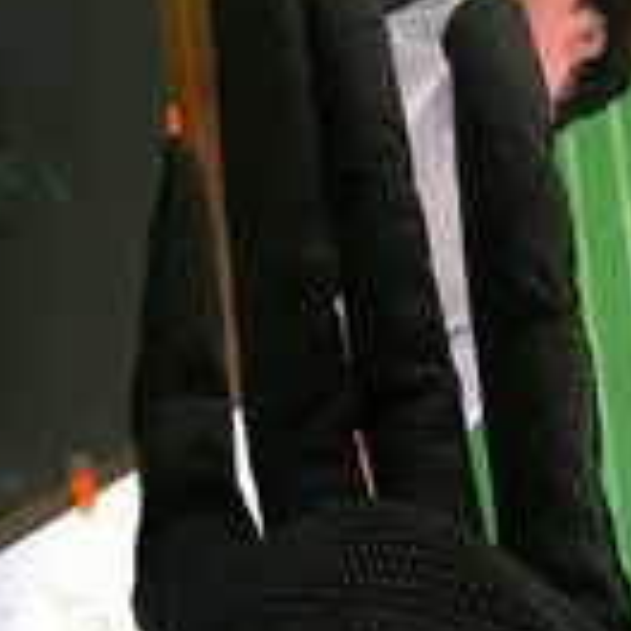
depth to the surface at x=11, y=322: 10 inches
Euclidean distance the surface at x=203, y=102 to the surface at x=585, y=179: 44 inches
depth separation the surface at x=203, y=102 to the surface at x=619, y=274: 31 inches
